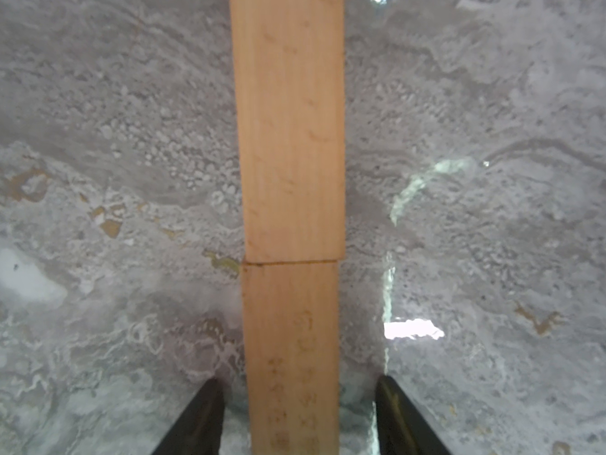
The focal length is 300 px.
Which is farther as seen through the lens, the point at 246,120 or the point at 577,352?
the point at 577,352

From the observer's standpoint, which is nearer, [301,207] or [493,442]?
[301,207]

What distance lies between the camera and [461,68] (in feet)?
0.263

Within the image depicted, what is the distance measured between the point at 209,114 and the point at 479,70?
0.073 meters

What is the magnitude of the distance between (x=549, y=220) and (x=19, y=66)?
151 mm

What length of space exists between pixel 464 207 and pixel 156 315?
0.095m

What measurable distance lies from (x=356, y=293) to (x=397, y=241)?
19 mm

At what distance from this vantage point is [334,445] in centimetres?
8.5

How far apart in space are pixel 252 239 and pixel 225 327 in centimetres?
3.5

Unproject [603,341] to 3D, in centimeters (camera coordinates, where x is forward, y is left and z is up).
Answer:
(9.7, -9.4, -3.3)

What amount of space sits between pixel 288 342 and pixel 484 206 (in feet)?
0.214

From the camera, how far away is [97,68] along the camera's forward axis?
78 millimetres

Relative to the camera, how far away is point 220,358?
9.5cm

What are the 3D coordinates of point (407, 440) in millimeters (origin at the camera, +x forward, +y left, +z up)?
(71, -24, -45)

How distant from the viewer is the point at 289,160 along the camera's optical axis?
0.228 ft

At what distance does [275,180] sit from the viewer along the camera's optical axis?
0.231 feet

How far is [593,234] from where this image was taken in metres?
0.090

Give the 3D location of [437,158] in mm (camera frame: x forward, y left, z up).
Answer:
(85, -37, 18)

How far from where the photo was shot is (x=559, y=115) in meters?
0.083

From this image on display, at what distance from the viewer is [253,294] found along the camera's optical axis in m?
0.076
